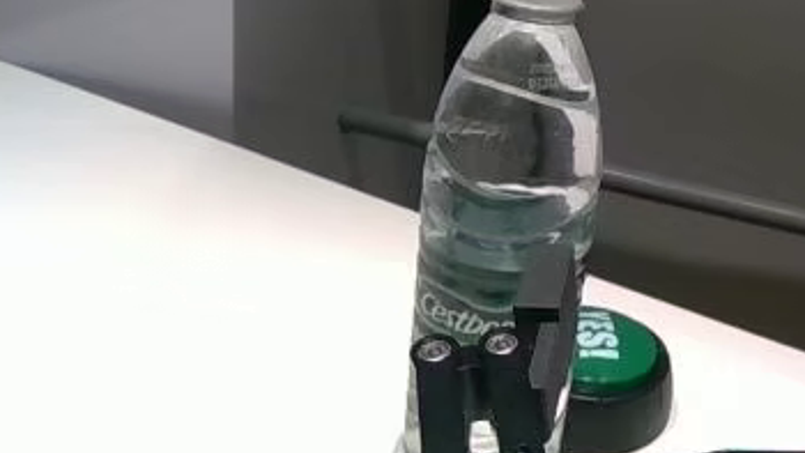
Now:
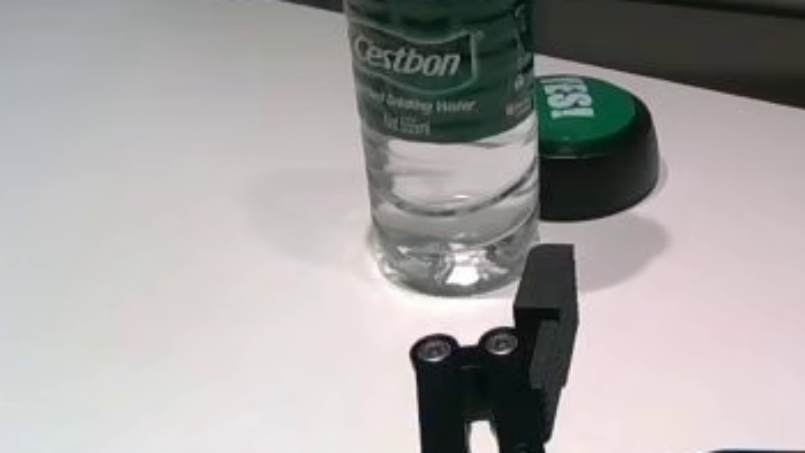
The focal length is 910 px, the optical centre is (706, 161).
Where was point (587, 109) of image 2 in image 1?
[613, 350]
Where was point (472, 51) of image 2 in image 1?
hidden
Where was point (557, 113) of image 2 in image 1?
[585, 353]
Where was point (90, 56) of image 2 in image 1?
[145, 221]
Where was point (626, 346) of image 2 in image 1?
out of view
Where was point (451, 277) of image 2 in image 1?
out of view
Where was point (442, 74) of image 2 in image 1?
hidden
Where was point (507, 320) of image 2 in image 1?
out of view
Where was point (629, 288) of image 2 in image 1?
out of view
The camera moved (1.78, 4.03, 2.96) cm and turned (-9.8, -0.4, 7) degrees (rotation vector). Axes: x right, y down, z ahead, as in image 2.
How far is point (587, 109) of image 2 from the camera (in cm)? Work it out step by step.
Match in image 1: (613, 350)
Lens distortion: small
Without the rotation = (613, 350) rotated by (9.8, 0.4, -7) degrees = (635, 201)
Parallax in y = 201 - 109 = 92 px
Pixels from centre = 201 - 161 = 40 px
Depth = (focal length * move down - pixels from centre * move ahead) / parallax = (910 * 4.03 - 40 * 2.96) / 92 = (3667.3 - 118.4) / 92 = 3548.9 / 92 = 38.6 cm
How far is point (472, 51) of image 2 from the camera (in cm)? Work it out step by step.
Match in image 1: hidden, so can't triangulate
Estimated depth: about 27.8 cm
